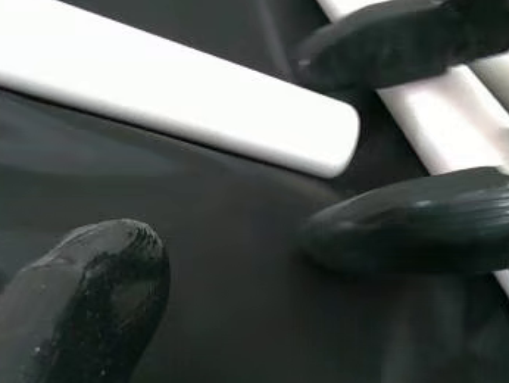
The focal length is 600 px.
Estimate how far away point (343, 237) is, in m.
0.137
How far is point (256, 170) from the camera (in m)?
0.175
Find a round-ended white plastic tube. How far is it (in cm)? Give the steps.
Location: (96, 69)
Edges: (60, 103), (92, 14)
Size in the image = sqrt((92 - 60)^2 + (103 - 14)^2) = 95 px
Real size ≈ 2.4 cm
Depth = focal length * real size / size in the image = 600 * 2.4 / 95 = 15.2 cm
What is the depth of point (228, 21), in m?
0.215
